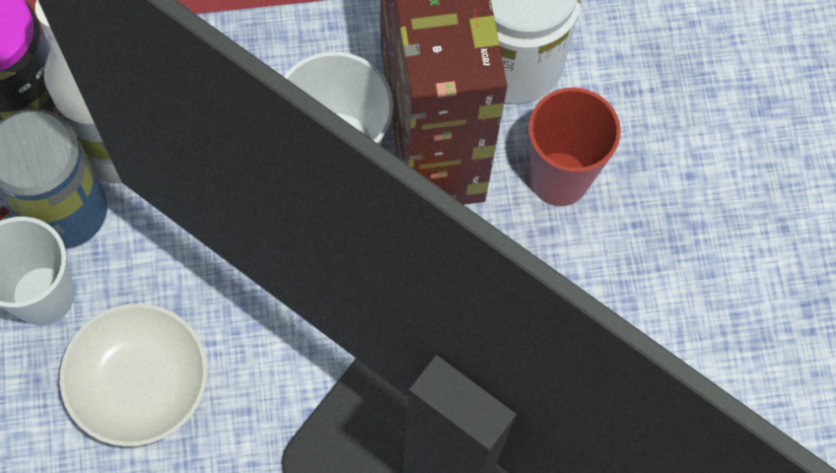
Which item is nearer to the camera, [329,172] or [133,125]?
[329,172]

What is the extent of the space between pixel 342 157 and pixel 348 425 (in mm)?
461

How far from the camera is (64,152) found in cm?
99.9

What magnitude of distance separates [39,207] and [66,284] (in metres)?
0.06

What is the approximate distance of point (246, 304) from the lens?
3.581 feet

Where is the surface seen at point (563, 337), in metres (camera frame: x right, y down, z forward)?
(0.064, 0.044, 0.627)

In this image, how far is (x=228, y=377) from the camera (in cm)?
107.2

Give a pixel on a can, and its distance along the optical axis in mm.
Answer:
(50, 175), 992 mm

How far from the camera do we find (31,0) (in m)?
2.21

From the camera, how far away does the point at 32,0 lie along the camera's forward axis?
220.6 centimetres

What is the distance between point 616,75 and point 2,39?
483 mm

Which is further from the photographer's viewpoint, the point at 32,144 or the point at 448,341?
the point at 32,144

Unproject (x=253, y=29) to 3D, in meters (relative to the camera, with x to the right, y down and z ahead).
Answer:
(-0.135, -0.170, 1.171)

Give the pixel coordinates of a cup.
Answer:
(570, 142)

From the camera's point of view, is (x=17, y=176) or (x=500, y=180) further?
(x=500, y=180)

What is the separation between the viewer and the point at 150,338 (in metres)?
1.07

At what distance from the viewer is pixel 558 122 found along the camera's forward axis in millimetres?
1092

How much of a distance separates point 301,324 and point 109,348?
0.14 m

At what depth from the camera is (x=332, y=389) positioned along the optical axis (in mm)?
1061
